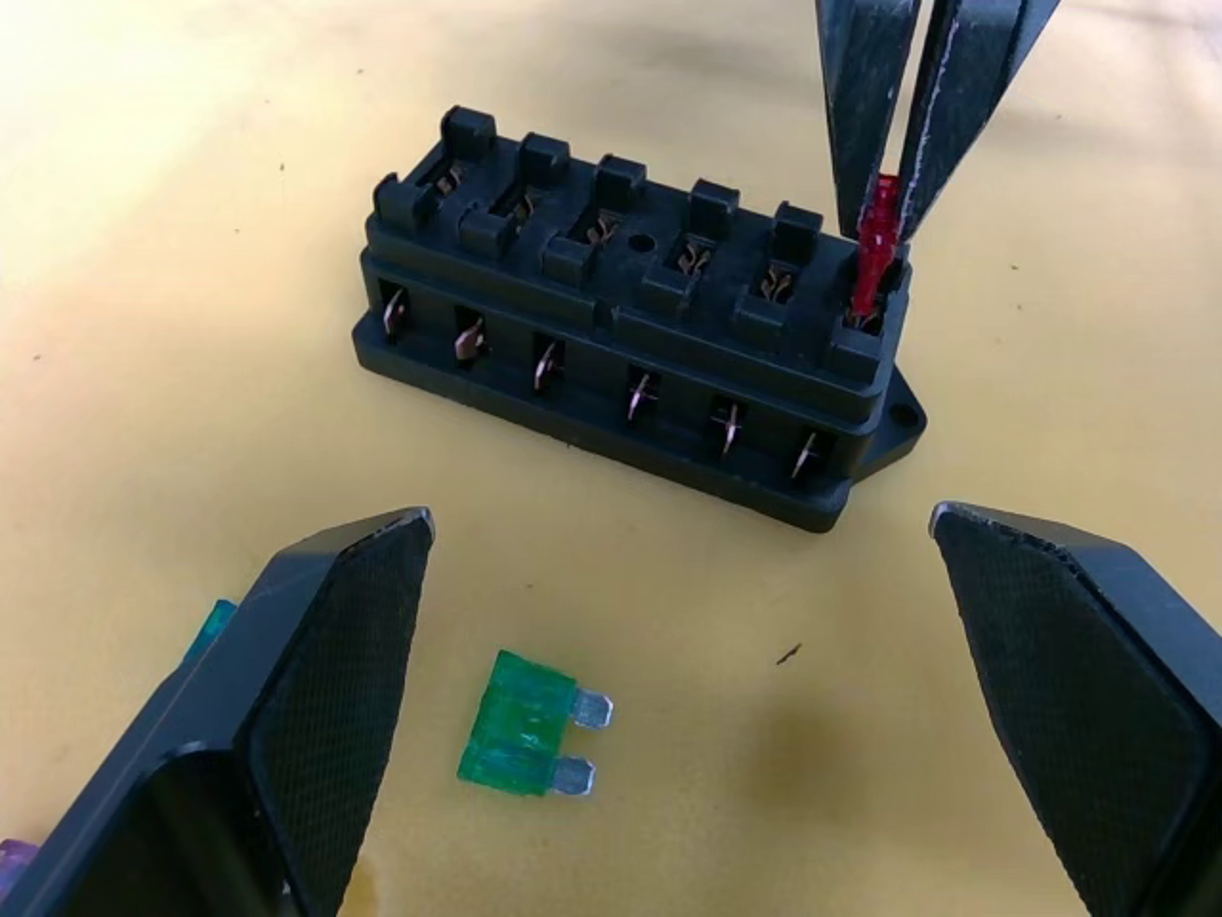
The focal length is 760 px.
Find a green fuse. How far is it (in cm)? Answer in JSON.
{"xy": [529, 723], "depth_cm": 10.7}
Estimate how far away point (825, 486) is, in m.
0.128
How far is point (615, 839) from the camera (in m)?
0.102
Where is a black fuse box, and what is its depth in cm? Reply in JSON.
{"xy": [631, 365], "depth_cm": 13.1}
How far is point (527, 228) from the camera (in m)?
0.138
